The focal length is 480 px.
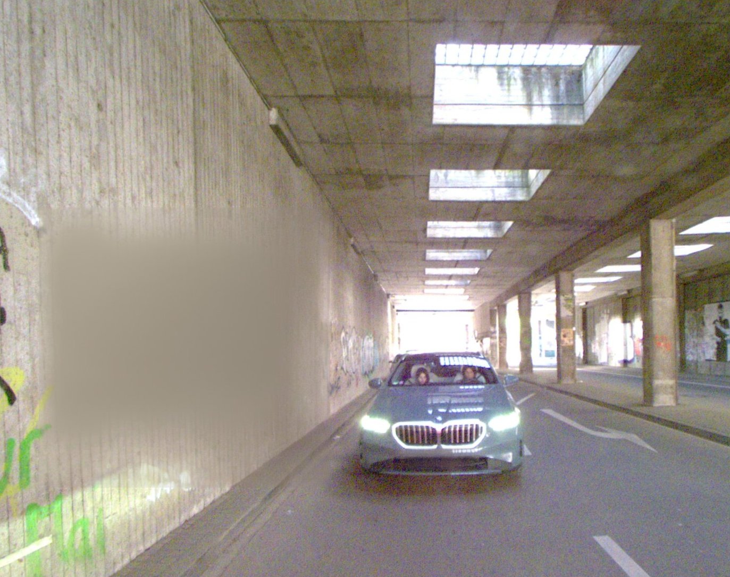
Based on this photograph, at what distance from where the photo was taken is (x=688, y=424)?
25.9 feet

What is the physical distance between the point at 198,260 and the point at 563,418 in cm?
845

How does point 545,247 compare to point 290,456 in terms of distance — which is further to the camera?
point 545,247

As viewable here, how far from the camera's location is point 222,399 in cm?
525

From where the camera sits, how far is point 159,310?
165 inches

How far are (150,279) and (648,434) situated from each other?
8.01m

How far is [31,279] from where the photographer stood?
116 inches

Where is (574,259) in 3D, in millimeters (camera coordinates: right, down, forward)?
(6821, -930, 15170)

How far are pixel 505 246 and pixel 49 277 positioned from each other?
1388cm

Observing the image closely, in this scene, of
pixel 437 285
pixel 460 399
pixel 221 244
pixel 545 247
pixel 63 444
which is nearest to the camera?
pixel 63 444

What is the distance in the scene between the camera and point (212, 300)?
525 cm

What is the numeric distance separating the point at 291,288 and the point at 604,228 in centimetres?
898

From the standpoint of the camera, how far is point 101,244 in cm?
358

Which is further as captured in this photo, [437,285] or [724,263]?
[437,285]

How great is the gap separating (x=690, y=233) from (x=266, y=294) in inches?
529

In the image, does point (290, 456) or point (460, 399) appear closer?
point (460, 399)

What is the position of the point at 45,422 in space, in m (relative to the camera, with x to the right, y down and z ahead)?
(-1.78, 0.77, 2.92)

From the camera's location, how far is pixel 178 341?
4462mm

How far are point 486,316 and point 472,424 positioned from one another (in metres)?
33.4

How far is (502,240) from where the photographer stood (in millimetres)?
14653

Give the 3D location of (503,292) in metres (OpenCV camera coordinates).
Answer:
(8.41, 0.27, 28.49)

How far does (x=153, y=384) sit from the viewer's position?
4014 millimetres

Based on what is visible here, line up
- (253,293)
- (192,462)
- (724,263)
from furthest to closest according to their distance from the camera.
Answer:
1. (724,263)
2. (253,293)
3. (192,462)
